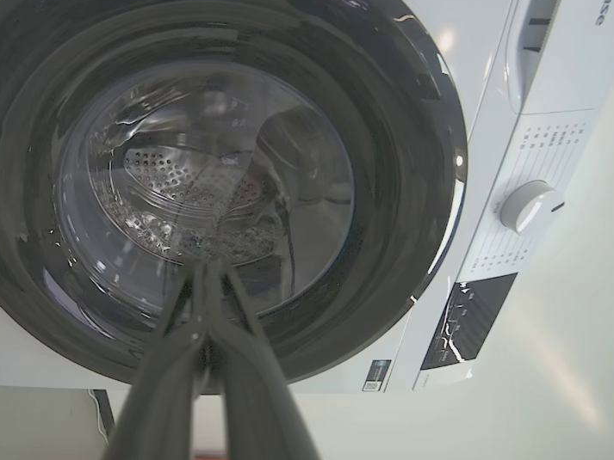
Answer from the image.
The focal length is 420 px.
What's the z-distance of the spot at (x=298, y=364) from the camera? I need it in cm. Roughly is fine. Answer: That's 51 cm.
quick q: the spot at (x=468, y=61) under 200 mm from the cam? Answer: No
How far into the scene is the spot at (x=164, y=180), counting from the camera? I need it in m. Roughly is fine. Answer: Somewhere near 0.45 m.
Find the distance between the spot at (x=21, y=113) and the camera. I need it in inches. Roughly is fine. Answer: Roughly 13 in from the viewpoint.
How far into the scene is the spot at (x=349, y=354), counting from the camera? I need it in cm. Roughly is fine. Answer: Around 51 cm.
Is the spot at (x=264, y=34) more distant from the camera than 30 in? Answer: No
